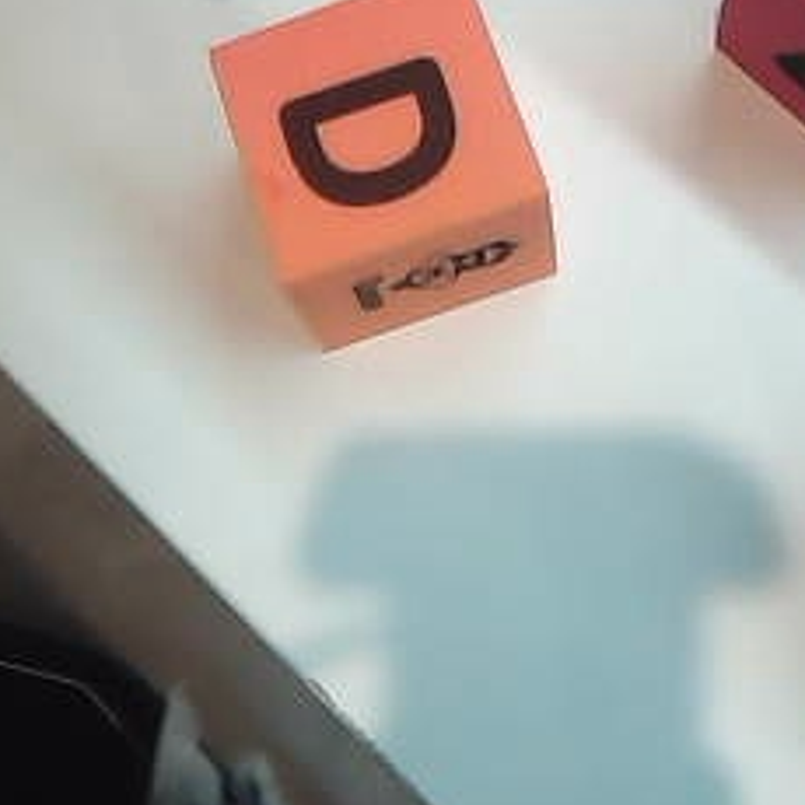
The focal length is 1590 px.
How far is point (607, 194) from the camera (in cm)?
33.1
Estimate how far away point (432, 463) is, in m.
0.318
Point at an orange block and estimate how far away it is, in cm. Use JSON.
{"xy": [393, 169], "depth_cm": 28.5}
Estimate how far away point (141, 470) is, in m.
0.326
